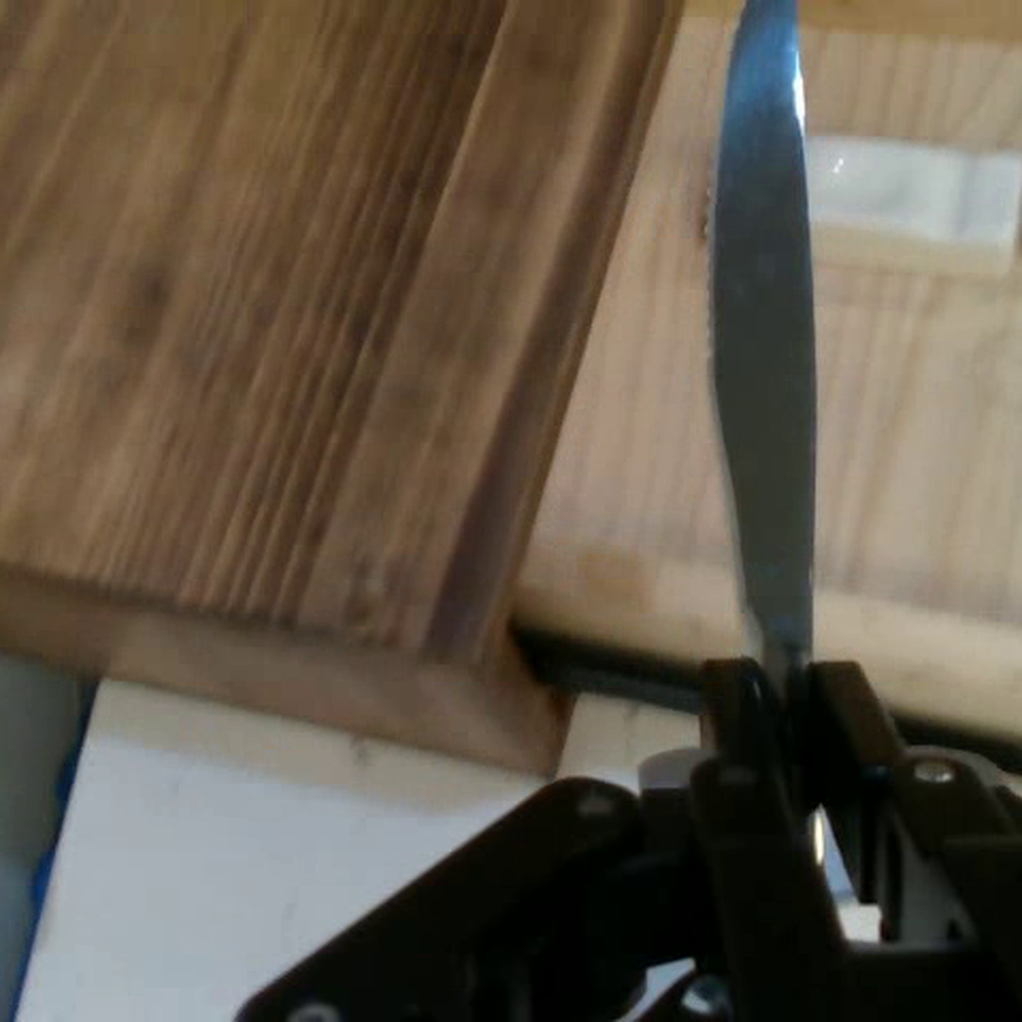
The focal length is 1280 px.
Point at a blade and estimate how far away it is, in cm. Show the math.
Pixel: (759, 243)
Edges: (715, 341), (813, 337)
Size in pixels = sqrt((813 - 715)^2 + (341 - 337)^2) = 98 px
Actual size ≈ 1.3 cm
Distance from the camera = focal length * actual size / size in pixels = 1280 * 1.3 / 98 = 17.0 cm
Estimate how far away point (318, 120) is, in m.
0.386
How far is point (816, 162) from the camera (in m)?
0.462
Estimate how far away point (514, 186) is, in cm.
36.5
